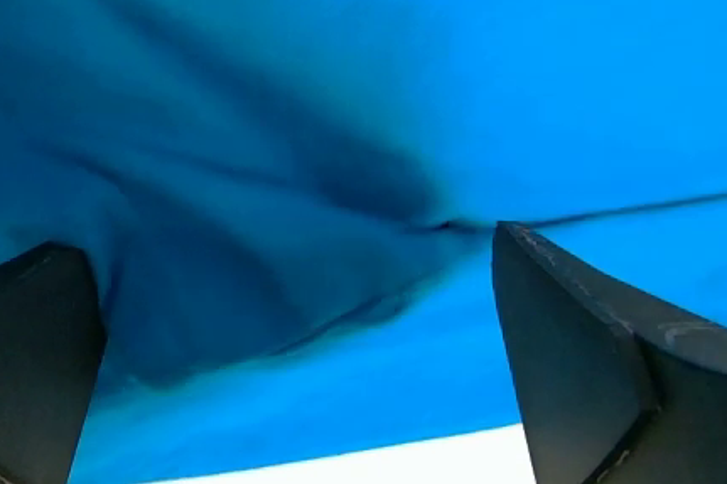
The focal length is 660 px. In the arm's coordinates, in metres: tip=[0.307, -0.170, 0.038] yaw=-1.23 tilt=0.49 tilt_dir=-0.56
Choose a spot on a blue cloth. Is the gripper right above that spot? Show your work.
Blue cloth: at (248, 26)
Spot straight below the gripper: (272, 180)
Gap right in the picture ≈ -0.002 m
Gap up in the picture ≈ 0.041 m
Picture right, in the arm's axes = (cos(yaw), sin(yaw)) = (cos(-1.23), sin(-1.23)) = (0.334, -0.942)
Picture up, in the arm's axes = (-sin(yaw), cos(yaw)) = (0.942, 0.334)
Move = gap right · picture right + gap up · picture up = -0.002 · (0.334, -0.942) + 0.041 · (0.942, 0.334) = (0.038, 0.016) m
New position = tip + move = (0.307, -0.170) + (0.038, 0.016) = (0.345, -0.154) m
Distance to move = √(0.038² + 0.016²) = 0.041 m
Lined up (within 0.02 m)? 0.041 ≥ 0.02, so no
